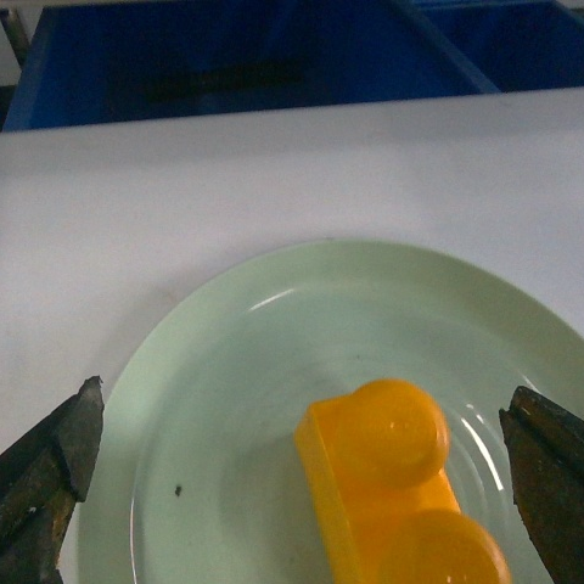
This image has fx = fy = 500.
Prompt: If you stood beside the camera facing the same way as the lens, which side is the pale green plate @ [201, 499] on, left or right? Answer in JSON.
Response: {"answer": "left"}

Prompt: To keep the pale green plate @ [201, 499] in the shot while discarding one half, left or right, which half goes? Answer in JSON.
Response: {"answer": "right"}

